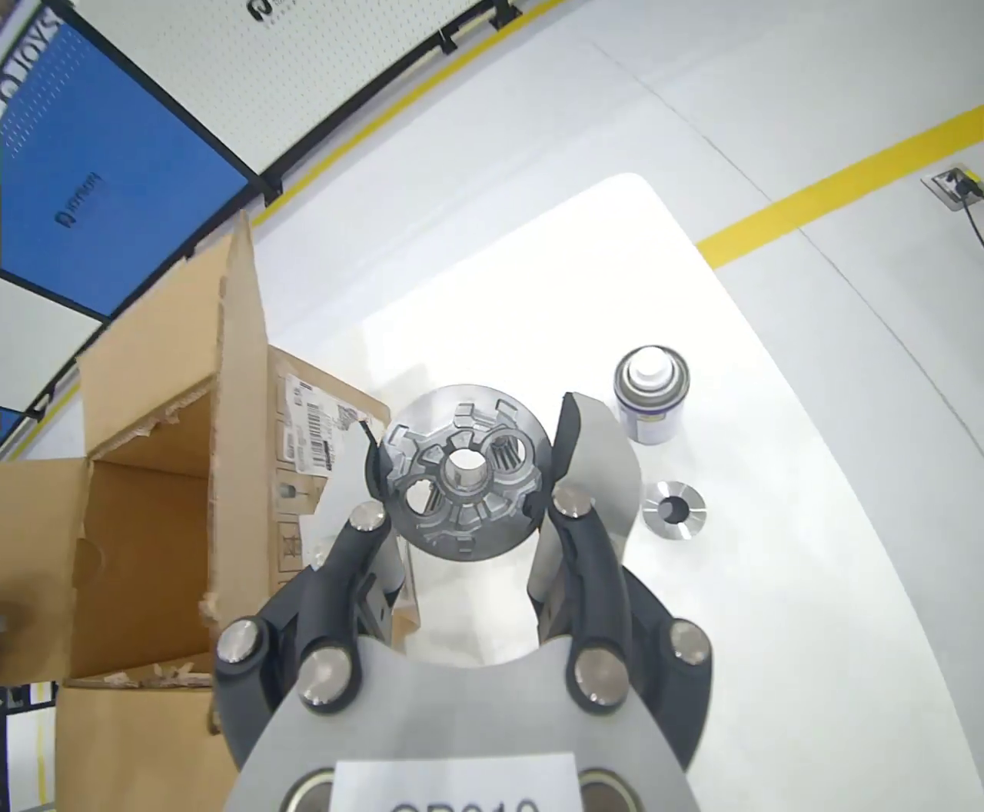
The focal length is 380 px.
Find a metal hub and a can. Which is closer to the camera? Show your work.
Metal hub: pixel (466, 514), depth ~ 11.0 cm
Can: pixel (650, 376), depth ~ 21.6 cm
Compare the depths: 11.0 < 21.6
Answer: metal hub
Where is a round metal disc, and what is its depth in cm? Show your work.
Location: (674, 511)
Edge pixels: (674, 481), (674, 539)
Size in the image = 539 - 481 = 58 px
True size ~ 3.6 cm
Depth = focal length * true size / size in the image = 380 * 3.6 / 58 = 23.6 cm
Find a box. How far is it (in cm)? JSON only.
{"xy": [158, 531], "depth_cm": 43.9}
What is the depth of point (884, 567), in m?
0.22
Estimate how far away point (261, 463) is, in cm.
22.8
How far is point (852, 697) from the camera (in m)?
0.21
